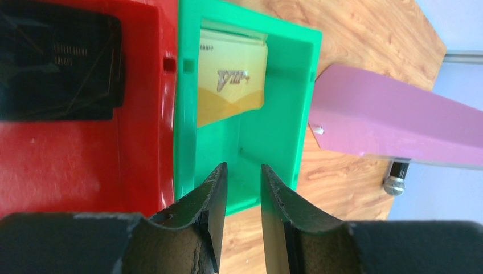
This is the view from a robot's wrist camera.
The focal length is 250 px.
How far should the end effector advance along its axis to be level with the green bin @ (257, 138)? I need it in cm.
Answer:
7.4 cm
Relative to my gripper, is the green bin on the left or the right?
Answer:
Right
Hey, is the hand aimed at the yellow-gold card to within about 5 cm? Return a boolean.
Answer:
True
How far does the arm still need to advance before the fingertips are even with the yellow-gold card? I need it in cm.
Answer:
8.7 cm
